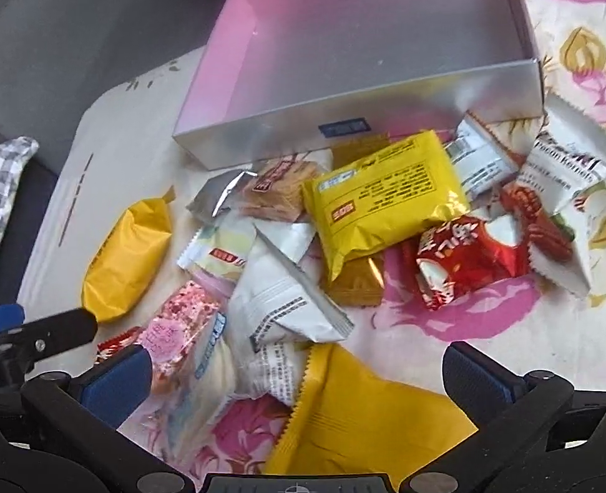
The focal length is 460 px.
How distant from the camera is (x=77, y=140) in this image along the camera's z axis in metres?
0.503

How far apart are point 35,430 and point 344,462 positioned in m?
0.129

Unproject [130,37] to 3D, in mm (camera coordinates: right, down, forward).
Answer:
(-301, -365, 718)

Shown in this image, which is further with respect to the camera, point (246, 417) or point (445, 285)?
point (246, 417)

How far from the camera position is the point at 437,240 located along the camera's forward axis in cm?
20.9

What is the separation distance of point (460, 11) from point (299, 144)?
0.539 feet

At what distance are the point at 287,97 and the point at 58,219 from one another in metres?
0.274

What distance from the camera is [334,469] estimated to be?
0.570 ft

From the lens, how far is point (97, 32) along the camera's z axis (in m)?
0.648

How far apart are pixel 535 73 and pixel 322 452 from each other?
21.5 cm

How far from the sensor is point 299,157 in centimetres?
31.7

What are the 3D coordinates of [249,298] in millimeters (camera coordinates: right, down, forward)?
(-25, 25, 222)

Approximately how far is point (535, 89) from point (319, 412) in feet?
0.661

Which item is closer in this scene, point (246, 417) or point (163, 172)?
point (246, 417)

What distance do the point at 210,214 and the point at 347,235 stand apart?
10.6 centimetres

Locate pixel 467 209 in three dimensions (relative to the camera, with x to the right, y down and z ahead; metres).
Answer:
(0.080, -0.018, 0.218)

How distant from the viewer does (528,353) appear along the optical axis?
19.7 cm

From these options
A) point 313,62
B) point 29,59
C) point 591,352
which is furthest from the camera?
point 29,59

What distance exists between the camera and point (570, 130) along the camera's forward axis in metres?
0.198

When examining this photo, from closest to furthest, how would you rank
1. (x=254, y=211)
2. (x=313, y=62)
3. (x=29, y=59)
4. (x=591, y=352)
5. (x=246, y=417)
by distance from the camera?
(x=591, y=352)
(x=246, y=417)
(x=254, y=211)
(x=313, y=62)
(x=29, y=59)

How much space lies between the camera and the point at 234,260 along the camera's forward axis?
289 mm

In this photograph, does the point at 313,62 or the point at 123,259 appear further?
the point at 313,62

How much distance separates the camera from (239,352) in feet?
0.686
